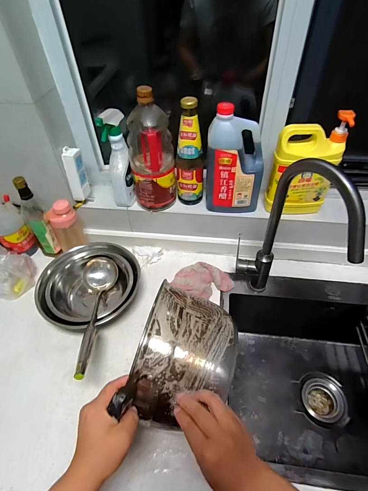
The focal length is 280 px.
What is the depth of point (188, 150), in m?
0.67
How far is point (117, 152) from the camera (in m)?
0.67
